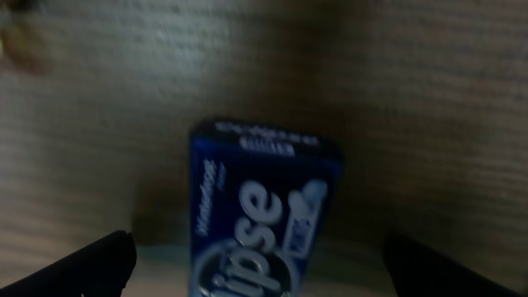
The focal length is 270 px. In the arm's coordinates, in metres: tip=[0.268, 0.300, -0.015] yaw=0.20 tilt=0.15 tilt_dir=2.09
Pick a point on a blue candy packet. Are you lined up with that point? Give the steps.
Blue candy packet: at (264, 218)
Spot straight below the gripper: (263, 234)
Gap right in the image ≈ 0.000 m
Gap up in the image ≈ 0.022 m
Image right, in the arm's axes = (cos(yaw), sin(yaw)) = (cos(0.20), sin(0.20)) = (0.980, 0.199)
Image up, in the arm's axes = (-sin(yaw), cos(yaw)) = (-0.199, 0.980)
Move = gap right × image right + gap up × image up = 0.000 × (0.980, 0.199) + 0.022 × (-0.199, 0.980) = (-0.004, 0.022) m
Target = tip + move = (0.268, 0.300) + (-0.004, 0.022) = (0.264, 0.322) m
Distance to move = √((-0.004)² + 0.022²) = 0.022 m
Lined up (within 0.02 m)? 0.022 ≥ 0.02, so no
